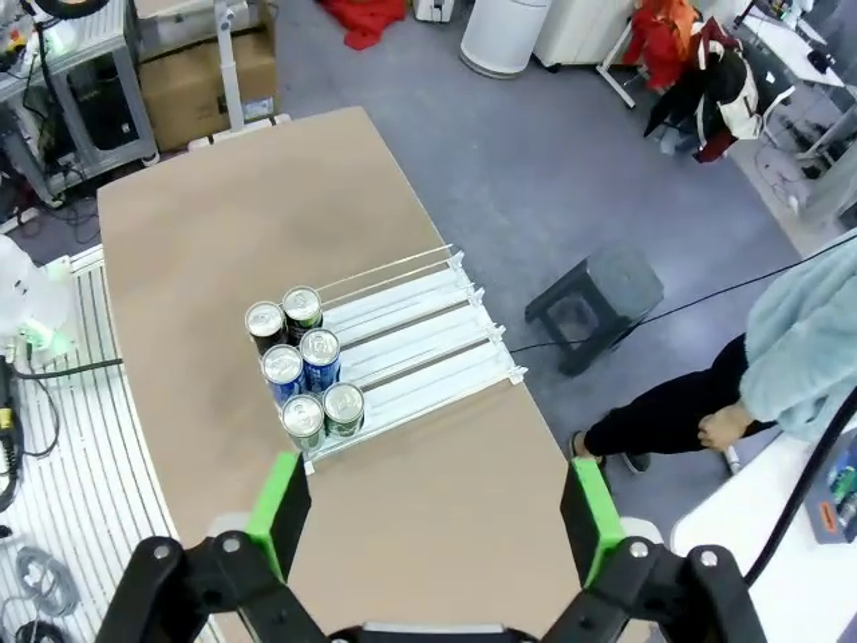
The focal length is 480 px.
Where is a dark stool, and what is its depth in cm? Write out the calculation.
Location: (596, 302)
Endpoints: (567, 271), (623, 338)
Size in the image = √((623 - 567)² + (338 - 271)²) = 87 px
Actual size ≈ 29.7 cm
Distance = focal length × actual size / size in the image = 480 × 29.7 / 87 = 163.9 cm
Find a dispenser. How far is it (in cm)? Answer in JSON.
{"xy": [415, 335], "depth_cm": 77.9}
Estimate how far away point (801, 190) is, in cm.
280.8
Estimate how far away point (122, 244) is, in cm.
75.3
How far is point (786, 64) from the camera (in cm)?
182.4
